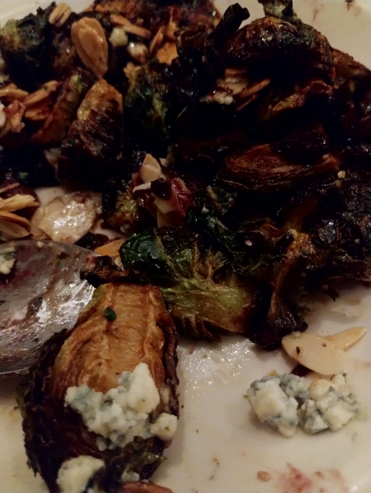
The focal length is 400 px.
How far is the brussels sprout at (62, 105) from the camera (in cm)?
14.8
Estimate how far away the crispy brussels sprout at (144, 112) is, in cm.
15.2
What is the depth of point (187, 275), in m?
0.11
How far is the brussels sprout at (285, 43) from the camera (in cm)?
16.8
